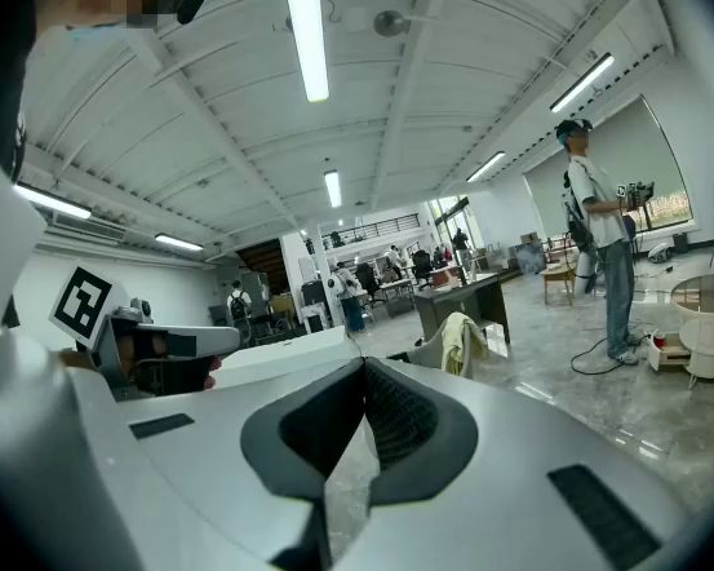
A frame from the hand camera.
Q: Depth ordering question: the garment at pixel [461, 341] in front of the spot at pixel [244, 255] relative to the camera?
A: yep
